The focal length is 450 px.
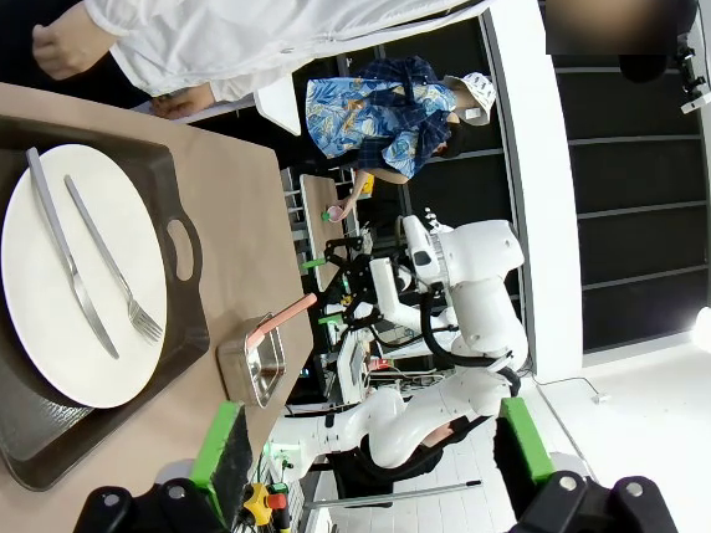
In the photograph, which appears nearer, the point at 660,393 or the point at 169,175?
the point at 169,175

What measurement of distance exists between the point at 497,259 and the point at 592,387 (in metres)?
4.649

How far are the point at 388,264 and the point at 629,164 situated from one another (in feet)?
16.721

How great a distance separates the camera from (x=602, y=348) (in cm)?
497.6

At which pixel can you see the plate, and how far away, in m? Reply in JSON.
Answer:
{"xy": [51, 309], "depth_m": 0.323}

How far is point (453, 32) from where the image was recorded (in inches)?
173.07

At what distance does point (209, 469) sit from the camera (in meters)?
0.120

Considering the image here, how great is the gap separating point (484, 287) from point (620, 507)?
0.615 metres

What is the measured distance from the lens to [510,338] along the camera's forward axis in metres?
0.724

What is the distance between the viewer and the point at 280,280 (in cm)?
109.5

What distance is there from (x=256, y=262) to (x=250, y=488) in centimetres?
52.6

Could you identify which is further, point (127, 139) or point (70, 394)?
point (127, 139)

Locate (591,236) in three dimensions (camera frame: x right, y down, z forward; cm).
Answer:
(268.8, -36.2, 469.0)

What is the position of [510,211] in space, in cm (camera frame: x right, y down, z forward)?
(171.4, -61.8, 480.5)

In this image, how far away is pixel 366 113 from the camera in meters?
1.926

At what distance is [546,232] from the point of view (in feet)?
14.982

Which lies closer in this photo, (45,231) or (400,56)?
(45,231)

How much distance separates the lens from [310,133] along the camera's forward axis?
1968 millimetres
